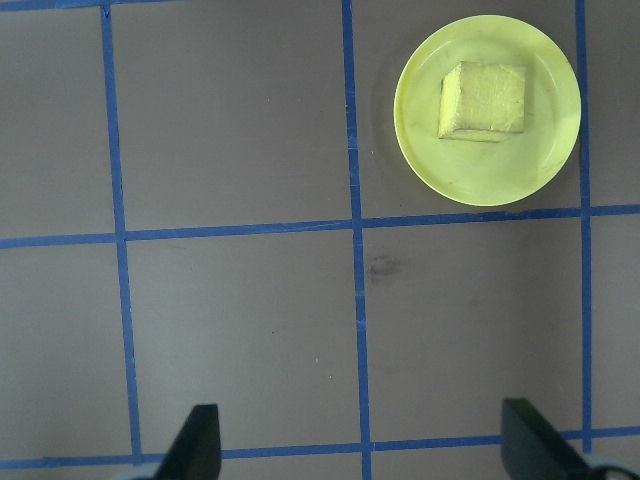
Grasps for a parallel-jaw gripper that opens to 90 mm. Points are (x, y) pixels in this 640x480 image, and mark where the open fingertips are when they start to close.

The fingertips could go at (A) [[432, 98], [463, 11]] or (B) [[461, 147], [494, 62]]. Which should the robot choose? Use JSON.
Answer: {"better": "B", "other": "slips"}

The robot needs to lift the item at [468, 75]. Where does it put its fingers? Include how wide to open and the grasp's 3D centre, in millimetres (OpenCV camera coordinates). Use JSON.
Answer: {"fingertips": [[476, 147], [479, 61]], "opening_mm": 81, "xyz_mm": [146, -128, 438]}

